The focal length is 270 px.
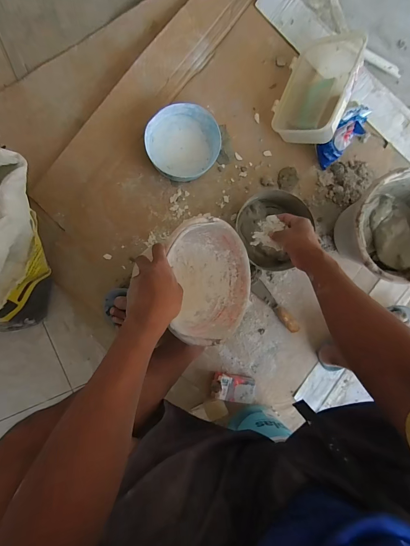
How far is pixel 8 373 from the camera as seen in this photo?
0.636 metres

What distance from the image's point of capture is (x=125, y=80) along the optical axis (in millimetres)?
626

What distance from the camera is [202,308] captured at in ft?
2.033

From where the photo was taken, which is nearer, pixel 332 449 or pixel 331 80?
pixel 332 449

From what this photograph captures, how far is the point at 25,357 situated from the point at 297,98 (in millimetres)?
915

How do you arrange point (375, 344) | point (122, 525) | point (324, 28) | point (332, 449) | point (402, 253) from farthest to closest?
point (324, 28), point (402, 253), point (332, 449), point (375, 344), point (122, 525)

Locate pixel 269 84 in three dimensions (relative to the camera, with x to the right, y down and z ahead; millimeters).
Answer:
(163, -479, 692)

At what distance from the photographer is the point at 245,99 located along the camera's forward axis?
687 millimetres

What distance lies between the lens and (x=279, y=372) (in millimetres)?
711

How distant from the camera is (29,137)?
61.4 centimetres

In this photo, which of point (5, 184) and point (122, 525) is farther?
point (5, 184)

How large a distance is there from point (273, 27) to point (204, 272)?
2.068 feet

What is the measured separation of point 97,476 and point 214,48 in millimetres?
855

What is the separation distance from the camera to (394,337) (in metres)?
0.349

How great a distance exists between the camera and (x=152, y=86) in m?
0.635

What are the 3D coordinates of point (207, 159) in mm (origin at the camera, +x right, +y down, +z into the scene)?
(5, -285, 679)

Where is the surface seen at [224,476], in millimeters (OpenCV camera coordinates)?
(27, 280, 376)

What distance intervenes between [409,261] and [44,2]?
1.017 metres

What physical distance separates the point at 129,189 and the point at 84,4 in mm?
445

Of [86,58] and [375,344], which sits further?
[86,58]

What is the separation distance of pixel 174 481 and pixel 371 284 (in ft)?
2.109

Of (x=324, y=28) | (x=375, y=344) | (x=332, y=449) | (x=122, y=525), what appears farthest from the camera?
(x=324, y=28)

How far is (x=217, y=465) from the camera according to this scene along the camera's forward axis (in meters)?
0.385
